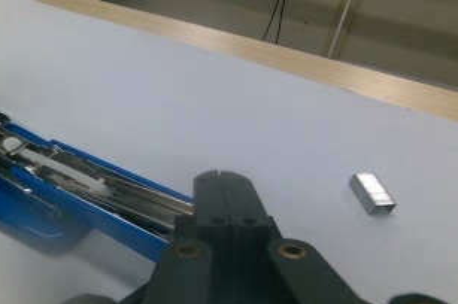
Width of the small staple block please. Give it in m. Reply in plain English.
=> A grasp on the small staple block requires a jaw opening of about 0.015 m.
Which one is closer to the lens, the small staple block or the blue stapler, in this image? Reply in plain English.
=> In the depth comparison of the small staple block and the blue stapler, the closer one is the blue stapler.
Sanity check: how long is the small staple block really? Give it in m. Reply in plain English.
=> Measured end to end, the small staple block is approximately 0.025 m.
